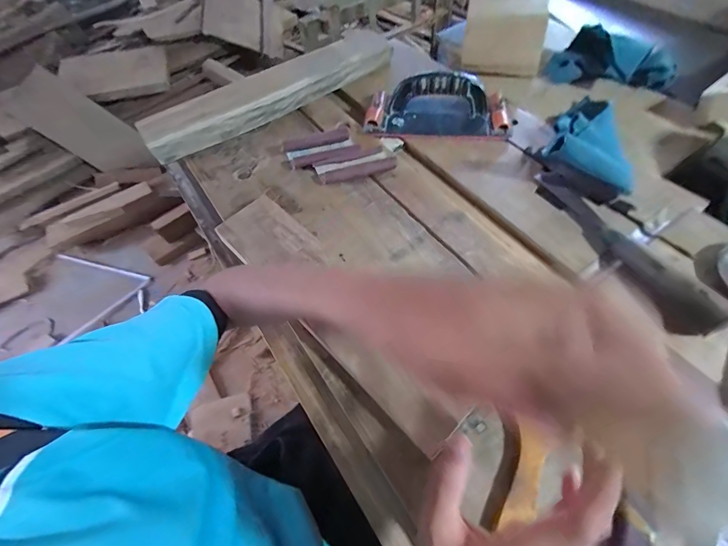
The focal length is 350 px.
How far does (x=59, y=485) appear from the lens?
6.50 inches

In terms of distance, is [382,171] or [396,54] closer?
[382,171]

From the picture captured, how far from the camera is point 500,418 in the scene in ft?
1.010

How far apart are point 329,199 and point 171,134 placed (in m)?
0.267

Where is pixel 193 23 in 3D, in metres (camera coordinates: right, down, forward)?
(-0.981, -1.430, 1.990)

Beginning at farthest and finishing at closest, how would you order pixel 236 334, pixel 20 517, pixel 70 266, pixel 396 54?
pixel 70 266
pixel 236 334
pixel 396 54
pixel 20 517

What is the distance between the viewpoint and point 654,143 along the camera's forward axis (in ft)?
1.718

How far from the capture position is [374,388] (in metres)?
0.317

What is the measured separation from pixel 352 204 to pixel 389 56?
37.4 centimetres

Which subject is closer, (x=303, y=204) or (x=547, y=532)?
(x=547, y=532)

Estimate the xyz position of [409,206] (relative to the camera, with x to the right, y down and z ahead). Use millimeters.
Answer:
(61, -90, 470)

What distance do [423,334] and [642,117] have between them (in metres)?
0.642

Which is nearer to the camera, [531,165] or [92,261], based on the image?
[531,165]

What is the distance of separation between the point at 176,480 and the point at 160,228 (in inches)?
61.98

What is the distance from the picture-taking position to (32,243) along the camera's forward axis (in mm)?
1626

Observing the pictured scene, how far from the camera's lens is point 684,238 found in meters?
0.418

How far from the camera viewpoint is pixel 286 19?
77.60 inches

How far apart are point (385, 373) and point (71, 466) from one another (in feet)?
0.723

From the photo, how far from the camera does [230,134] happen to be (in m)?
0.554

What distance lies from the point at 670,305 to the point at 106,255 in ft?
6.498

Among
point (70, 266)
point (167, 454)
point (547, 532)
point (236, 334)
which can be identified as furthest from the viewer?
point (70, 266)

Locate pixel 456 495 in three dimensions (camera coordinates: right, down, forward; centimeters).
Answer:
(5.3, 12.8, 19.9)

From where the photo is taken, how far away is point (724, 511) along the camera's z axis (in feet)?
0.852
